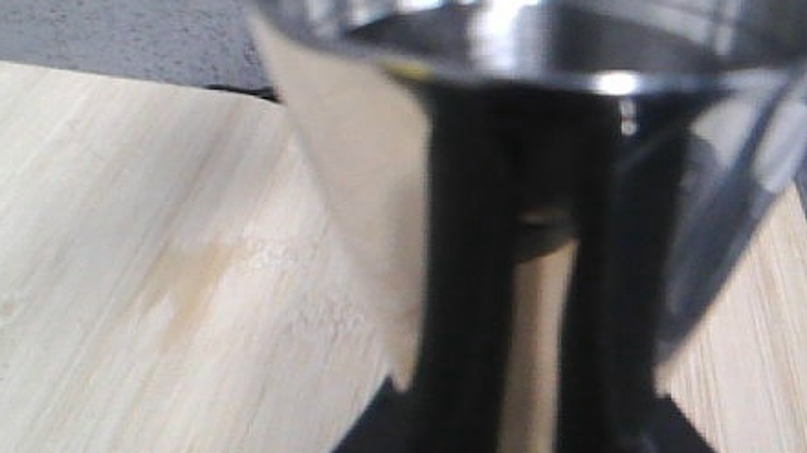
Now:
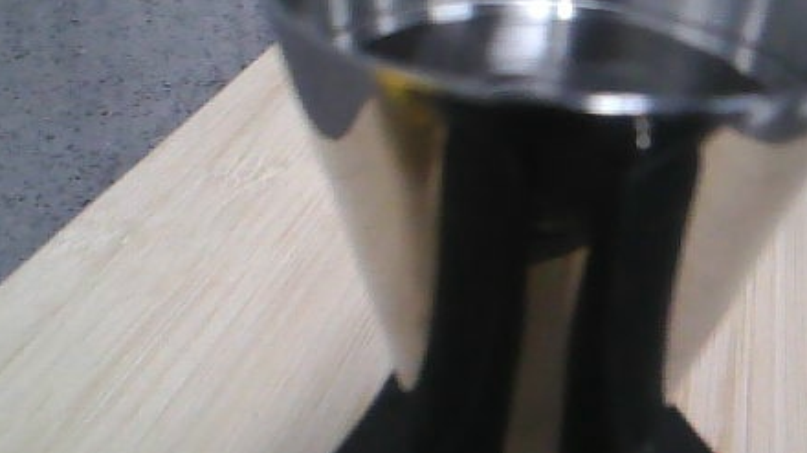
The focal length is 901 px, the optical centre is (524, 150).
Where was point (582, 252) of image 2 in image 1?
moved
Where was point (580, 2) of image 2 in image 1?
moved
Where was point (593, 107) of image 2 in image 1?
moved
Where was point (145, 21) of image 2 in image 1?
out of view
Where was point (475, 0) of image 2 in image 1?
moved
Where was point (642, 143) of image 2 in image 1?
moved
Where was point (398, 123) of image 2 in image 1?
moved
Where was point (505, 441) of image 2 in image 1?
on the gripper
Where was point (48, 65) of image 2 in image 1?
out of view
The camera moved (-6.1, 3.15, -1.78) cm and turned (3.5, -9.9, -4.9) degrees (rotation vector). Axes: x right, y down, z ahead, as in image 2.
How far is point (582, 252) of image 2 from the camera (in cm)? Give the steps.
Same point in image 1: it moved, so can't triangulate
Depth ≈ 6.2 cm
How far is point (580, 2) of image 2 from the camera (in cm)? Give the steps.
Same point in image 1: it moved, so can't triangulate
Depth ≈ 11.7 cm
